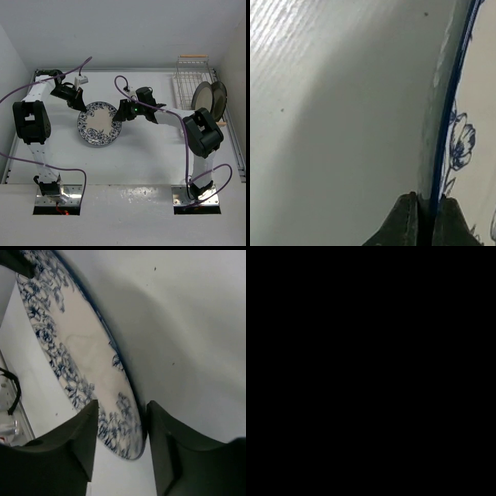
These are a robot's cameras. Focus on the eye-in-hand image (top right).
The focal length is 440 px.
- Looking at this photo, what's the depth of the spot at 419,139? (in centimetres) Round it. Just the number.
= 28
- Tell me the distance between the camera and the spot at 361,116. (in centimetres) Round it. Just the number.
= 27
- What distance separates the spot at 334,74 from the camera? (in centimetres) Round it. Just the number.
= 26
